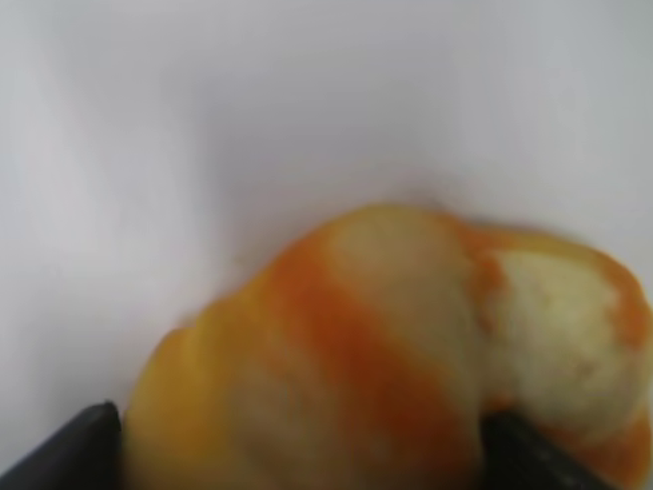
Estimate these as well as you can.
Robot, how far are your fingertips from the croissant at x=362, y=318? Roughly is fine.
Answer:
I estimate 3 cm.
